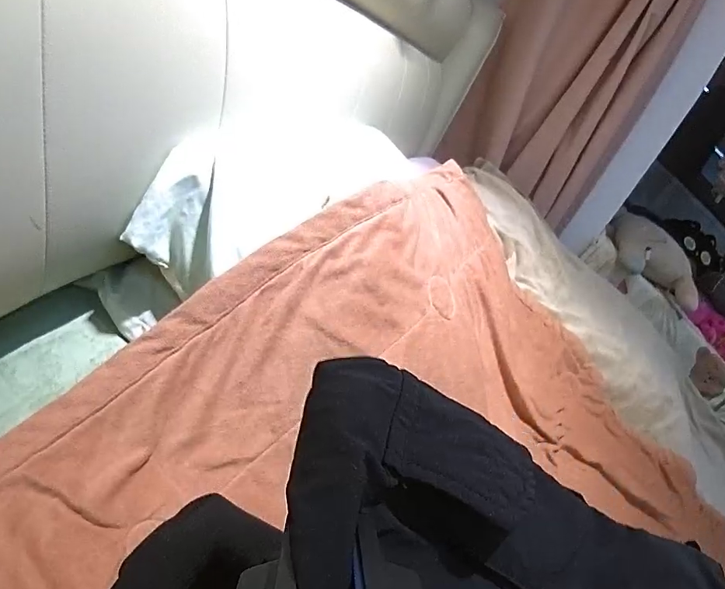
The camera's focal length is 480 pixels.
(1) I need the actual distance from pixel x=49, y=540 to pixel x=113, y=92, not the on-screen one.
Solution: Looks like 34.0 centimetres.
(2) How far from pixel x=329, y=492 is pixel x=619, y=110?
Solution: That's roughly 151.2 centimetres.
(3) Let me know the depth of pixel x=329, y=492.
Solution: Its depth is about 10.4 centimetres.
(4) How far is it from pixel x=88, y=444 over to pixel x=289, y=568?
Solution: I get 29.2 centimetres.
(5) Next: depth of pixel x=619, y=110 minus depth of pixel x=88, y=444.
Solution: by 92.6 centimetres
